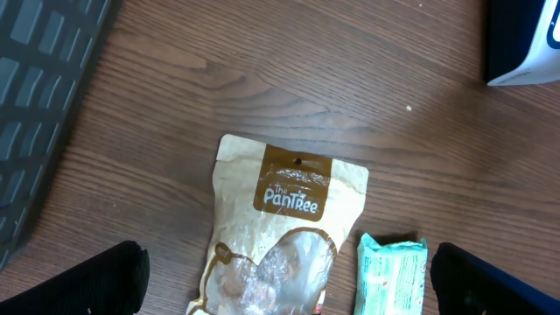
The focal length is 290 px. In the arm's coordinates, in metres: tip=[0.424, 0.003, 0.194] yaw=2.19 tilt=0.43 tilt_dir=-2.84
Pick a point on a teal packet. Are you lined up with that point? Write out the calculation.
Teal packet: at (391, 263)
Spot straight below the gripper: (253, 184)
Gap right in the image ≈ 0.141 m
Gap up in the image ≈ -0.082 m
Image right, in the arm's axes = (cos(yaw), sin(yaw)) = (cos(2.19), sin(2.19)) = (-0.580, 0.814)
Image up, in the arm's axes = (-sin(yaw), cos(yaw)) = (-0.814, -0.580)
Move = gap right × image right + gap up × image up = 0.141 × (-0.580, 0.814) + (-0.082) × (-0.814, -0.580) = (-0.015, 0.162) m
Target = tip + move = (0.424, 0.003) + (-0.015, 0.162) = (0.409, 0.165) m
Length of the move = √((-0.015)² + 0.162²) = 0.163 m
Lined up (within 0.02 m)? 0.163 ≥ 0.02, so no
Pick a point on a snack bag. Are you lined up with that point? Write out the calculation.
Snack bag: at (290, 193)
Spot straight below the gripper: (253, 184)
Gap right in the image ≈ 0.036 m
Gap up in the image ≈ -0.008 m
Image right, in the arm's axes = (cos(yaw), sin(yaw)) = (cos(2.19), sin(2.19)) = (-0.580, 0.814)
Image up, in the arm's axes = (-sin(yaw), cos(yaw)) = (-0.814, -0.580)
Move = gap right × image right + gap up × image up = 0.036 × (-0.580, 0.814) + (-0.008) × (-0.814, -0.580) = (-0.014, 0.034) m
Target = tip + move = (0.424, 0.003) + (-0.014, 0.034) = (0.410, 0.037) m
Length of the move = √((-0.014)² + 0.034²) = 0.037 m
Lined up (within 0.02 m)? 0.037 ≥ 0.02, so no
